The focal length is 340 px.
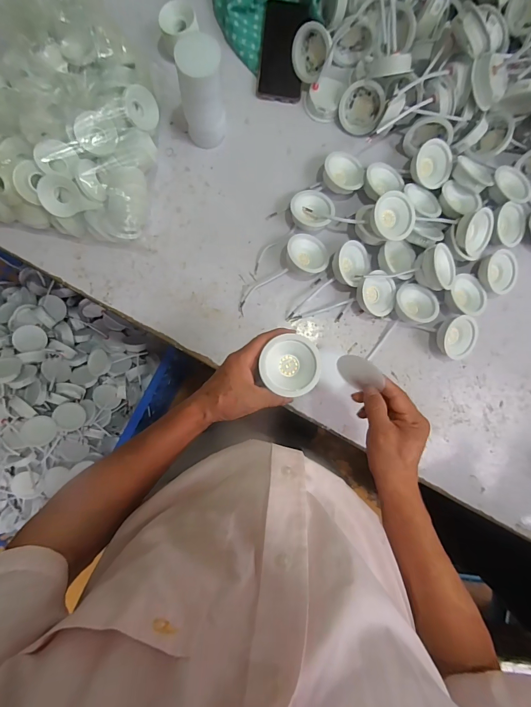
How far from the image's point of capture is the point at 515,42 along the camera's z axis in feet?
1.700

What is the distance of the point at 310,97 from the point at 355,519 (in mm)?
633

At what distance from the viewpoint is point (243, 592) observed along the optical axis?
224 millimetres

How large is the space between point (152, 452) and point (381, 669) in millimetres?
265

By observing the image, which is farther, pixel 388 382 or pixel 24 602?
pixel 388 382

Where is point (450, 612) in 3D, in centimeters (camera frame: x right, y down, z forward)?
(17.8, 24.9, 32.6)

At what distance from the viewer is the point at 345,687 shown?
0.607ft

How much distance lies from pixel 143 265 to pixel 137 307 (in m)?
0.071

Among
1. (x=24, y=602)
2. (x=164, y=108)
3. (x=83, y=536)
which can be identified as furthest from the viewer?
(x=164, y=108)

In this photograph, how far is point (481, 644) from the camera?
0.319 m

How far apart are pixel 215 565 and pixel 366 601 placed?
0.110m

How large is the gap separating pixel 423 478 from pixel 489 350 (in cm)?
24.4

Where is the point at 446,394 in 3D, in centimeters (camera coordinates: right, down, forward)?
(30.5, 6.9, 57.4)

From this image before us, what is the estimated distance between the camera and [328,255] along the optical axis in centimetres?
56.0

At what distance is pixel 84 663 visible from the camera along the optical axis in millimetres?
175

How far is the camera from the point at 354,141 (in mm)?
585

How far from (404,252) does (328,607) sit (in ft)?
1.677

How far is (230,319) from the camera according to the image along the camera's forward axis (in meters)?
0.571

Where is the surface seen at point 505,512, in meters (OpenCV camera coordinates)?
(0.398, 0.263, 0.564)

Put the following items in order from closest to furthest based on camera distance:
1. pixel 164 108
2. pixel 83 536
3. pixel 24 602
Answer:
pixel 24 602
pixel 83 536
pixel 164 108

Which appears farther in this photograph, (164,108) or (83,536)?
(164,108)

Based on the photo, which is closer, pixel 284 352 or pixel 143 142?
pixel 284 352

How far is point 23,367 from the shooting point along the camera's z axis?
0.831 metres
